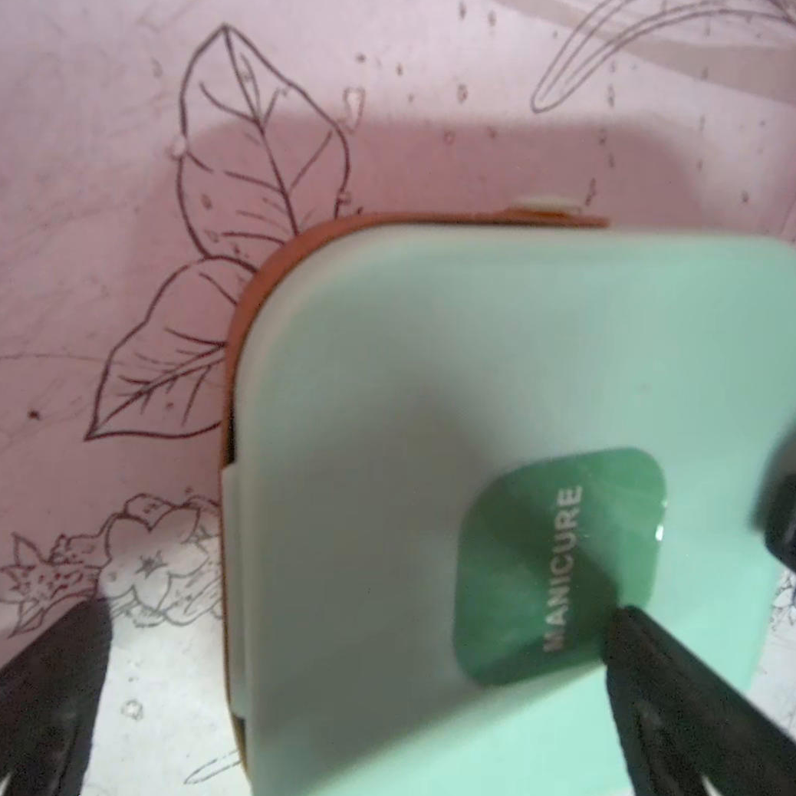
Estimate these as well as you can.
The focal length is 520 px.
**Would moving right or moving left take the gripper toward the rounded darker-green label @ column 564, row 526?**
right

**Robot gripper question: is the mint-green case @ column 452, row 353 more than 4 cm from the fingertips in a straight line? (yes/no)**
Yes

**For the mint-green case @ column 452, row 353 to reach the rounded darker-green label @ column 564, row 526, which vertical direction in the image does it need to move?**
down

